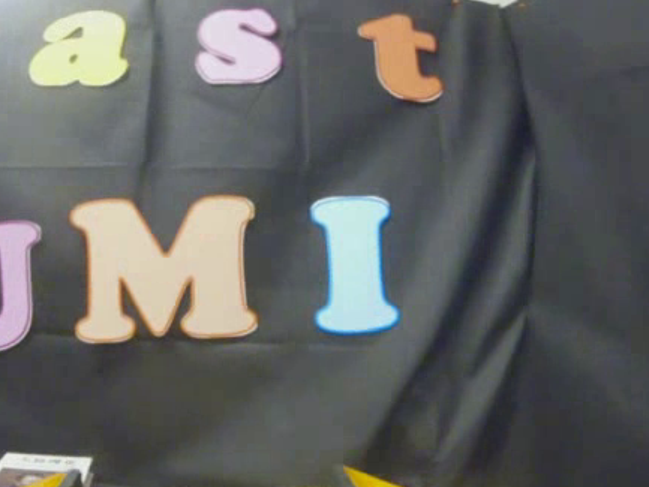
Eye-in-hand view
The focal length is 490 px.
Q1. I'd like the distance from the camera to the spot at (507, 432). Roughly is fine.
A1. Roughly 1027 mm from the viewpoint.

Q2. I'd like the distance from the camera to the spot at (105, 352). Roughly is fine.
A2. Roughly 895 mm from the viewpoint.

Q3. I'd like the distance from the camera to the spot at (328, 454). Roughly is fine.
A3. Roughly 930 mm from the viewpoint.

